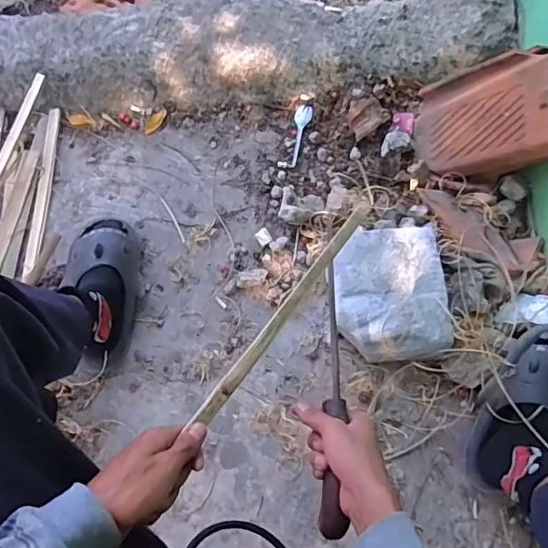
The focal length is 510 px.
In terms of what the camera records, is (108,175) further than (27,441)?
Yes

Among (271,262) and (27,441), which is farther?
(271,262)

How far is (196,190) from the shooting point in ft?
3.51

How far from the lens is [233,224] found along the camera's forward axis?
1048mm

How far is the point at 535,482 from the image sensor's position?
692 mm

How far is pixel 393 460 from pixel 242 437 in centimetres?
26.1

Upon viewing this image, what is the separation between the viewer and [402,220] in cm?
102.9

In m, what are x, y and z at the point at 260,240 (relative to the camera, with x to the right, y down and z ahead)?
(-0.029, -0.068, 1.029)

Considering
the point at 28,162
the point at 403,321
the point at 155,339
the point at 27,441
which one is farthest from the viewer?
the point at 28,162

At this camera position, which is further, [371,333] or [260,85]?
[260,85]

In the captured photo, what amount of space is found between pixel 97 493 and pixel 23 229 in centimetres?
74.3

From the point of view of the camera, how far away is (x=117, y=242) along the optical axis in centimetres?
94.3

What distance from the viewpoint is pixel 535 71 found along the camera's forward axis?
0.89 m

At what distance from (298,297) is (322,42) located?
76.3cm

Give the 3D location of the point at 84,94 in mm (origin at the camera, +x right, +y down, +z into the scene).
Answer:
(-420, -398, 1111)

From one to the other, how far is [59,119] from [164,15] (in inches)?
13.18

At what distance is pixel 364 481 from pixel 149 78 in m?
0.96

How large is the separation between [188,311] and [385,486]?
0.57 meters

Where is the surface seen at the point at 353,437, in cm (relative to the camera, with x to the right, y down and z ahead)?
(8.2, 16.8, 53.0)

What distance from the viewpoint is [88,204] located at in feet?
3.42

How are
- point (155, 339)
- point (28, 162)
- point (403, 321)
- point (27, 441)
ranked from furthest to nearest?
1. point (28, 162)
2. point (155, 339)
3. point (403, 321)
4. point (27, 441)

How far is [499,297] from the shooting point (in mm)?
936

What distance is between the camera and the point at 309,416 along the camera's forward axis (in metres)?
0.57
